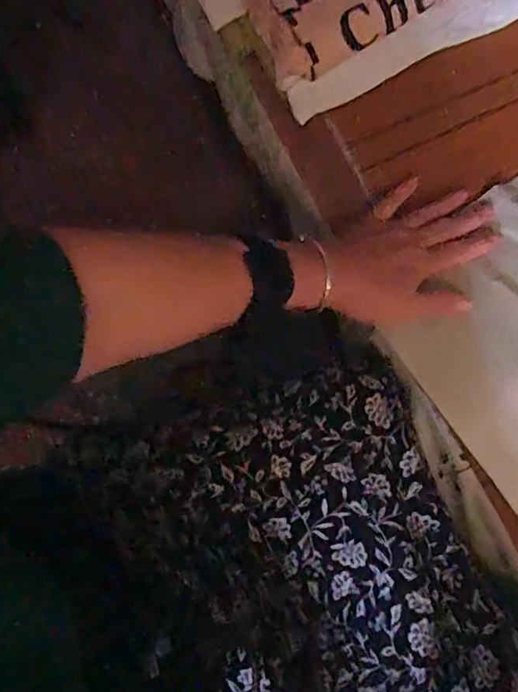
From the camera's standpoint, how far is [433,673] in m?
0.379

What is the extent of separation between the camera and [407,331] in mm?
471

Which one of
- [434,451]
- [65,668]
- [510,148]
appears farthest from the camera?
[510,148]

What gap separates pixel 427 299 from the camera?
47.8 centimetres

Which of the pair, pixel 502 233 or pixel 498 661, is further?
pixel 502 233

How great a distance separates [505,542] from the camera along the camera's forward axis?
42.3cm

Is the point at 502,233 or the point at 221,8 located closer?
the point at 502,233

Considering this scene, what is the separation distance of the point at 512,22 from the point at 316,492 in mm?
493

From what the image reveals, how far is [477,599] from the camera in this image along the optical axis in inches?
15.46

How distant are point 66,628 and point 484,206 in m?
0.489

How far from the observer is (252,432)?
439 mm

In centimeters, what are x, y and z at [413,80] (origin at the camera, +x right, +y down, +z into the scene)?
(15.2, -24.9, 55.0)

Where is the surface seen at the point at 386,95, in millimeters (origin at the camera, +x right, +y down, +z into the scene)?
(125, -234, 550)

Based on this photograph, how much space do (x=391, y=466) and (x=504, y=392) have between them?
0.390ft

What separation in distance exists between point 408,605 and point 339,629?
0.058 m

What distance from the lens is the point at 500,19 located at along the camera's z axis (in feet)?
1.822

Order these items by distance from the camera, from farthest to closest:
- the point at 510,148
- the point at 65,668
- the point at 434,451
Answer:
the point at 510,148 → the point at 434,451 → the point at 65,668

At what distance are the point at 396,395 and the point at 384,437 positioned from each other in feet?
0.135

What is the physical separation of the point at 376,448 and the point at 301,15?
1.254ft

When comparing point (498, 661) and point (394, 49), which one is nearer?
point (498, 661)

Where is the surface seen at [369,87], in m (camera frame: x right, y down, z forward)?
(0.109, -0.240, 0.548)

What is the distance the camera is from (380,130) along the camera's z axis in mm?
540

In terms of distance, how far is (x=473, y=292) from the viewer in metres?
0.477
